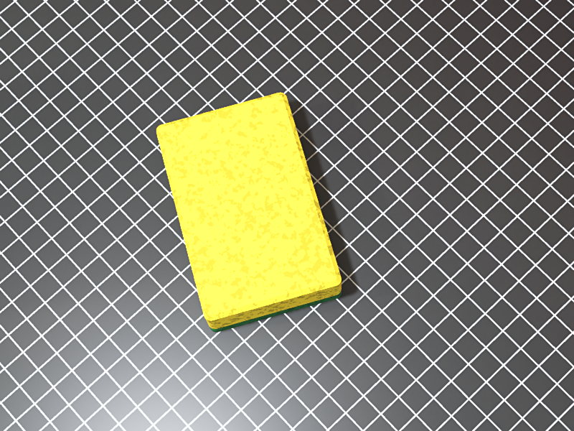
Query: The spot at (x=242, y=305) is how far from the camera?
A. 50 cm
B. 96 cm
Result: A
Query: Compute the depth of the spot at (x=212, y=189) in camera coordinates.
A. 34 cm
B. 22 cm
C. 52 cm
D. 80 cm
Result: C
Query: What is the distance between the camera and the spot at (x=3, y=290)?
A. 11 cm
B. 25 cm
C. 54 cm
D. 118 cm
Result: C
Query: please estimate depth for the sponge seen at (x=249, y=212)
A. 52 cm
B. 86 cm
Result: A
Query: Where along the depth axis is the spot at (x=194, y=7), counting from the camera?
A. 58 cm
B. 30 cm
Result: A
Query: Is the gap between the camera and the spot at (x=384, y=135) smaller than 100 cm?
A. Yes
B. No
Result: A
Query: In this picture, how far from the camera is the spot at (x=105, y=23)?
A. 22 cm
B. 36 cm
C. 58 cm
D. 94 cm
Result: C
